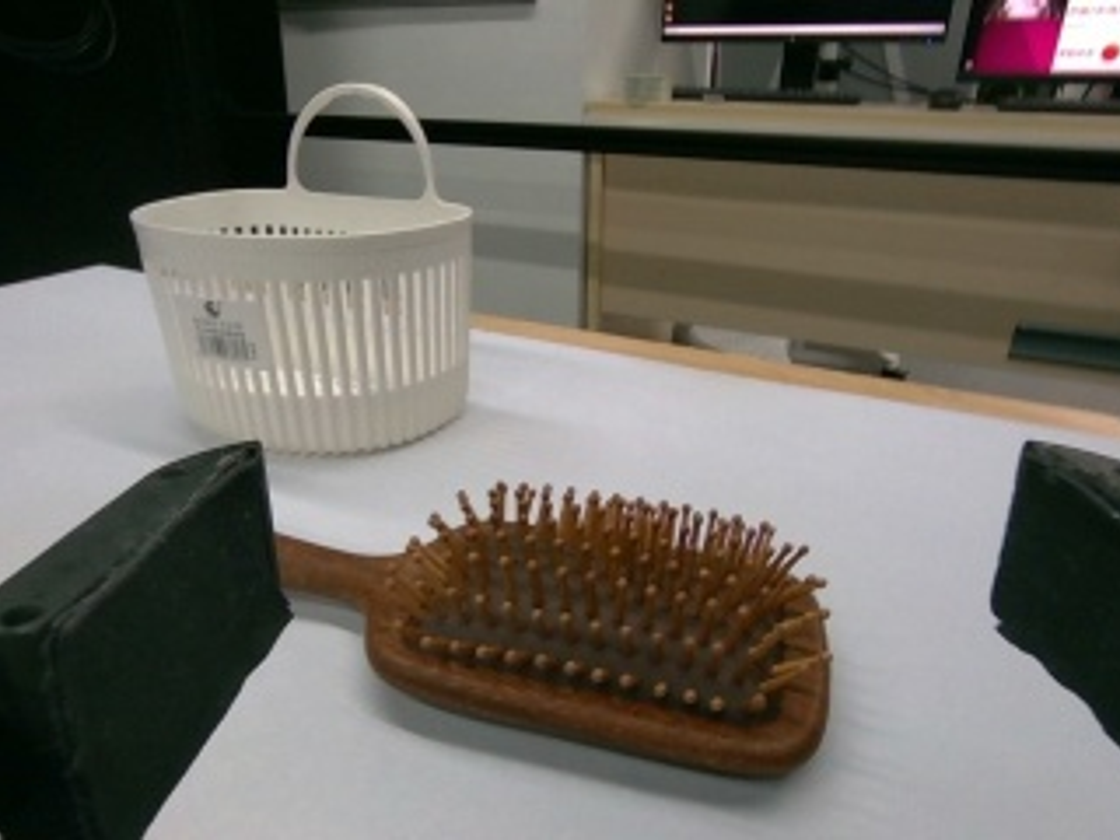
The distance between the camera and the small label comes out to 32.2 centimetres.
The real width of the small label is roughly 2.5 centimetres.
The photo places the basket at a depth of 30.8 centimetres.
